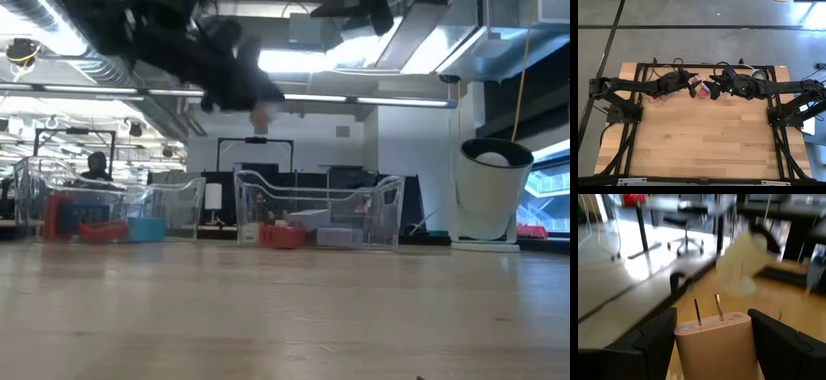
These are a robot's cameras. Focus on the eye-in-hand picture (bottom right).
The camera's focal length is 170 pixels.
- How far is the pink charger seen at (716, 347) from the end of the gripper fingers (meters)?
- roughly 0.027 meters
